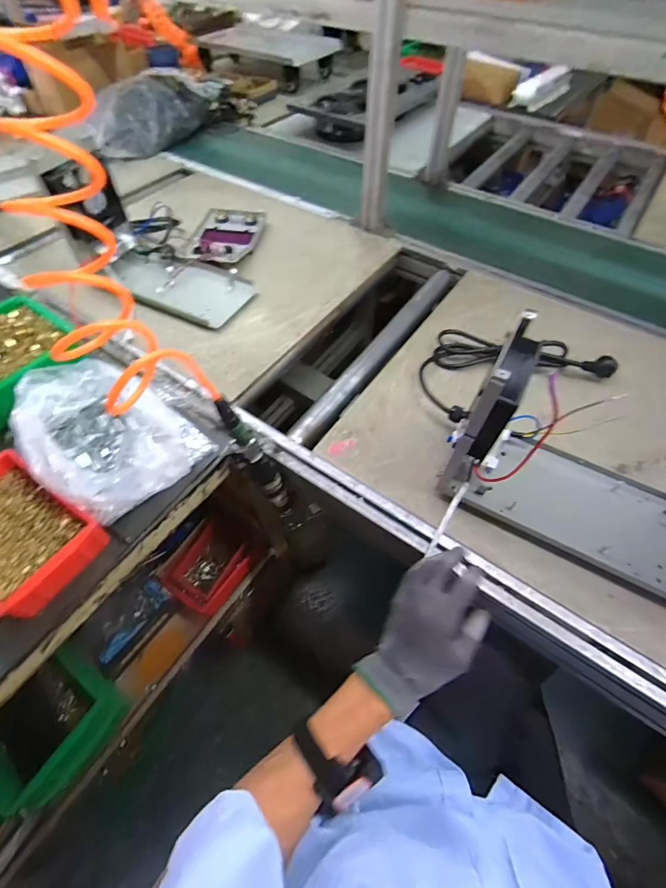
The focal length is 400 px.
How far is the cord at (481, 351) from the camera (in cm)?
72.6
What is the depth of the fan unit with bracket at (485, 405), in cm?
51.1
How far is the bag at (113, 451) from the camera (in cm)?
57.0
